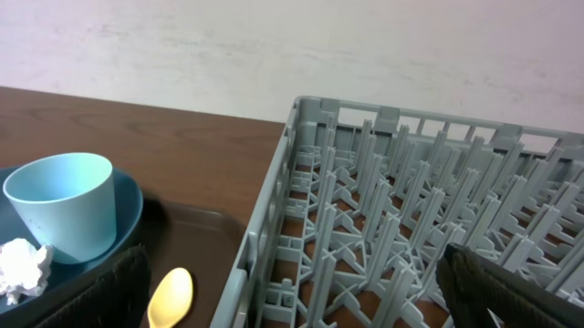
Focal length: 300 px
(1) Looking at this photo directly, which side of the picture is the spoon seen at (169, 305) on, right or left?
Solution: Left.
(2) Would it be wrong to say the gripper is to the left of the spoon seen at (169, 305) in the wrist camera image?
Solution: Yes.
